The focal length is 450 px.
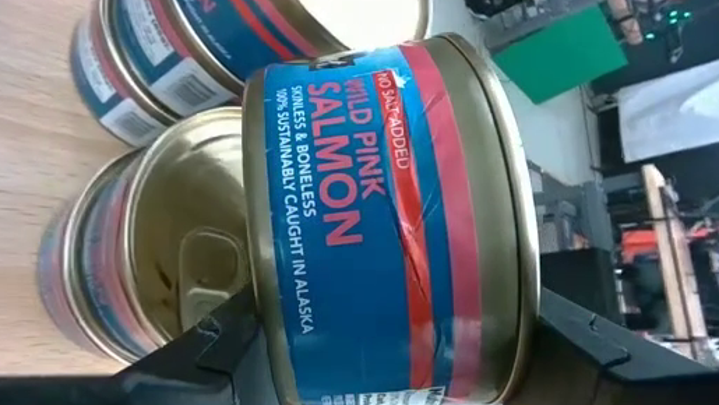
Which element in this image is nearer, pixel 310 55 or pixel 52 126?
pixel 310 55

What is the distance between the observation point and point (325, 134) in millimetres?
75

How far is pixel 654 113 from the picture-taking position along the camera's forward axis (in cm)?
325.2

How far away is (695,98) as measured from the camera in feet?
10.171

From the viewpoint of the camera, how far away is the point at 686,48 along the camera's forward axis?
286.2 centimetres

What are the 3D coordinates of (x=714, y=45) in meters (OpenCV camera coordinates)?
(2.181, -0.966, 2.810)

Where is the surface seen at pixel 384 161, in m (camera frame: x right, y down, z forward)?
(0.004, -0.007, 0.074)

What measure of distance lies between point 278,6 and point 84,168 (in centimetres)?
11.6

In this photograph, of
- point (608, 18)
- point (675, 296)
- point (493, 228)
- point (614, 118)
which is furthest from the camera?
point (614, 118)

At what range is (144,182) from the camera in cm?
11.5

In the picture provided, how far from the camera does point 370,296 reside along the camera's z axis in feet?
0.239

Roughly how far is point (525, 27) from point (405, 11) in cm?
273.7

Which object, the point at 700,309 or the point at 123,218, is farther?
the point at 700,309

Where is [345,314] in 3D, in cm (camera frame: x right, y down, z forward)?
(-0.2, 1.8, 7.3)

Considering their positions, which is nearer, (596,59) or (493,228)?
(493,228)

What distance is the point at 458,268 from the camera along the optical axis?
73 millimetres

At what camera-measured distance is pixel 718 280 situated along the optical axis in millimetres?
2552

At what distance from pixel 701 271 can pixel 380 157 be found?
10.453 ft

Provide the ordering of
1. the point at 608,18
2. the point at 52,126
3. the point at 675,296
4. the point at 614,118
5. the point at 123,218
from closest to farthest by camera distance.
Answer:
the point at 123,218, the point at 52,126, the point at 675,296, the point at 608,18, the point at 614,118

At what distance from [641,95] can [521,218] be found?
3904 mm

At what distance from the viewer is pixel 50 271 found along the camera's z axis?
0.489ft

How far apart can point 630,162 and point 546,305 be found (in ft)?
12.652

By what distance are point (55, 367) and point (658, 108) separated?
3.874 m
